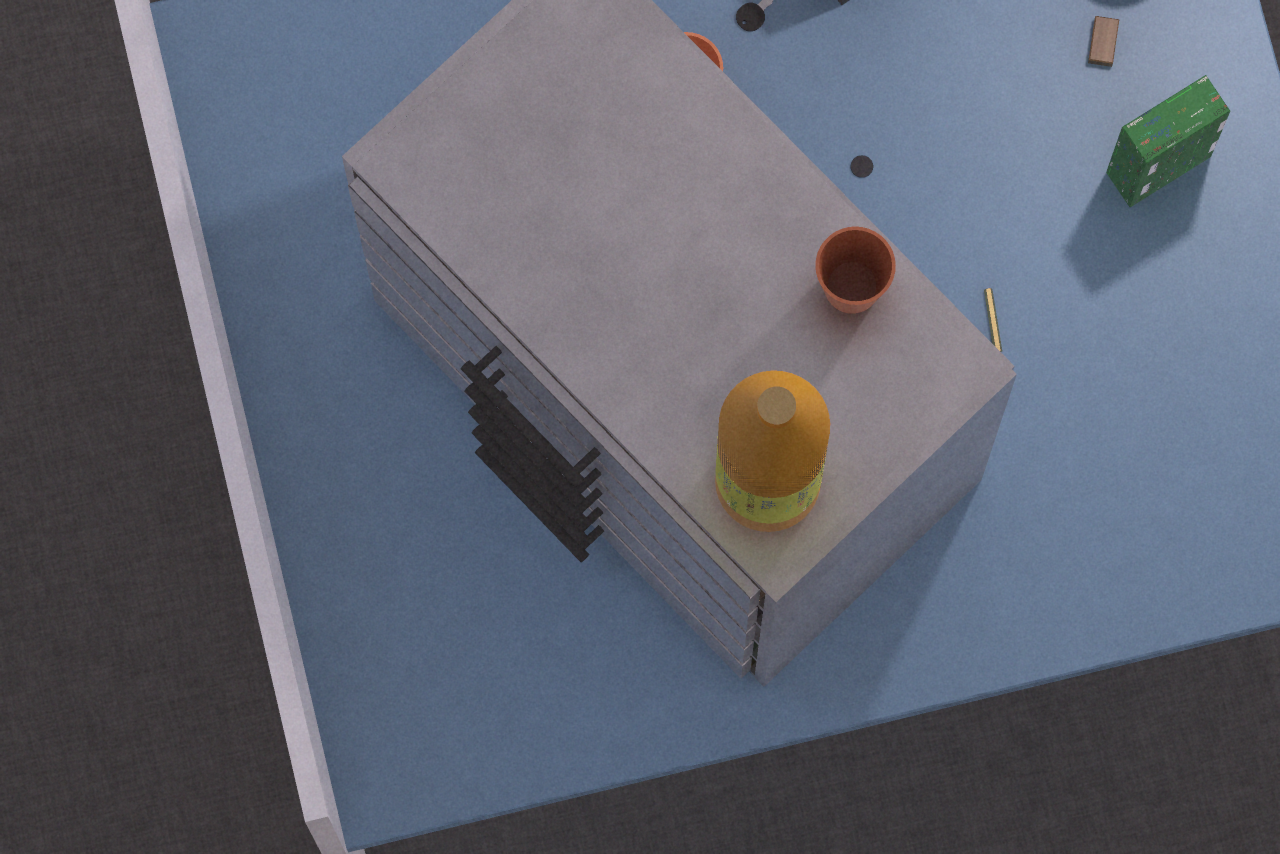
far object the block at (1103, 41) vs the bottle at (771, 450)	The block
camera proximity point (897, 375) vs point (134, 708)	Point (897, 375)
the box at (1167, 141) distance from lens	4.78 metres
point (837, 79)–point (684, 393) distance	0.64 metres
